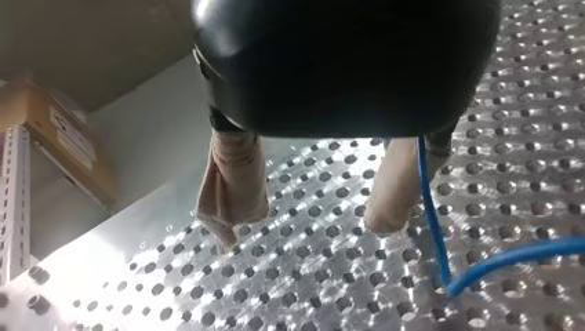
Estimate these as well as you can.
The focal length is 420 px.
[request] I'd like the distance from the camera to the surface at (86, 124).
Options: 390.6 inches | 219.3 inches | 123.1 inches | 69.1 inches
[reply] 69.1 inches
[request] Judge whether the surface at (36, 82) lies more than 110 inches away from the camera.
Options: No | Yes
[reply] No
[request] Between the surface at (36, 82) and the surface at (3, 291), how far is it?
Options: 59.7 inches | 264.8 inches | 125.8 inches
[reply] 59.7 inches
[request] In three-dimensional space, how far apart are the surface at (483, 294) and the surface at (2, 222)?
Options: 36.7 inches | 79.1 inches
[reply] 36.7 inches
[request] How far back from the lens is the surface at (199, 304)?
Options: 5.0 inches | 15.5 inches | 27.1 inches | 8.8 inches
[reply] 8.8 inches
